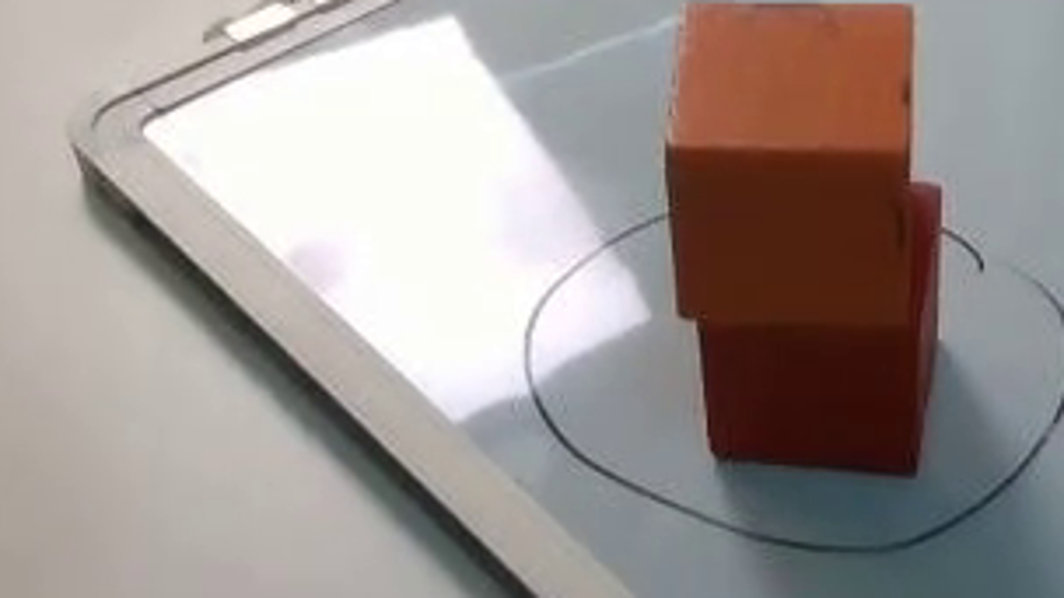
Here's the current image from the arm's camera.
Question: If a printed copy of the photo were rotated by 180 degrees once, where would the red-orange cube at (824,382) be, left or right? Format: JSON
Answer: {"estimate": "left"}

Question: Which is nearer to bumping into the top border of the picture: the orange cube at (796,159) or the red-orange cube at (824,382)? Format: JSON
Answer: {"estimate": "the orange cube"}

